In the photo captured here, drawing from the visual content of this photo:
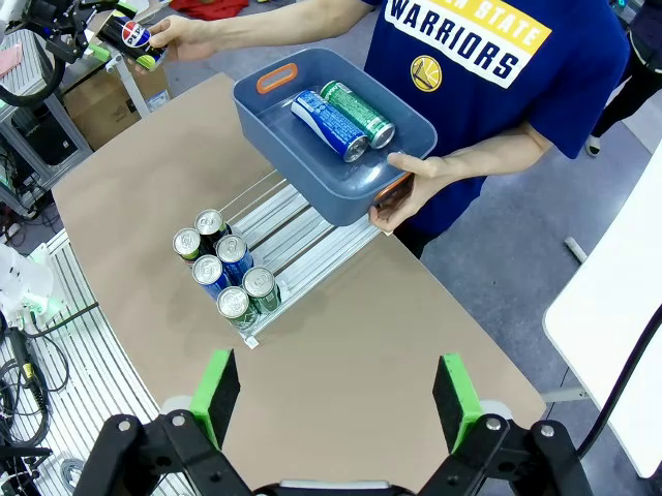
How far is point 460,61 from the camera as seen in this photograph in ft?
1.652

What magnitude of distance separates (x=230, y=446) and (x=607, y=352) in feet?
2.870

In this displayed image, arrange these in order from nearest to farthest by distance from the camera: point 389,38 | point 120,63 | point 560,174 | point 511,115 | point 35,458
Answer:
point 511,115 → point 389,38 → point 35,458 → point 120,63 → point 560,174

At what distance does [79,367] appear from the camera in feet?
2.542

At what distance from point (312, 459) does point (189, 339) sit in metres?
0.328

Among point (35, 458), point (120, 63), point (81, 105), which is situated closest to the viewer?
point (35, 458)

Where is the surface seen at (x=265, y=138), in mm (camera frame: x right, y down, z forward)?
(-91, -169, 511)

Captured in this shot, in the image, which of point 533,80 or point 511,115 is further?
point 511,115

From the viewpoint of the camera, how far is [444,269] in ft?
5.638

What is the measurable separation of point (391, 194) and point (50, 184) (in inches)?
78.60

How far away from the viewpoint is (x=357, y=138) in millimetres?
531

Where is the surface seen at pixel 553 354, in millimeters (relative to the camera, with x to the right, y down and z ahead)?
(1096, 474, 1573)

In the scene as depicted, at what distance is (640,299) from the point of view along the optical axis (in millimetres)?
767

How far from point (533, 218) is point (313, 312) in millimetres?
1624

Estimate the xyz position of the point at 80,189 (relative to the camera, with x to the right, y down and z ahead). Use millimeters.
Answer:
(-644, -177, 810)

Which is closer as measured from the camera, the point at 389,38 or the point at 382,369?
the point at 389,38

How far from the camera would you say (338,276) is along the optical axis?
0.748 metres

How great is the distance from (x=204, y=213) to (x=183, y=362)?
0.950 feet

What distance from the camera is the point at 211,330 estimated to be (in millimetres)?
703

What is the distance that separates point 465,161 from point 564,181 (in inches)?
74.66

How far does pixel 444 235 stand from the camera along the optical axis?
1.780 metres

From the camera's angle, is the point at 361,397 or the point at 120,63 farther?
the point at 120,63

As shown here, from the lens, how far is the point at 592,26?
0.350m
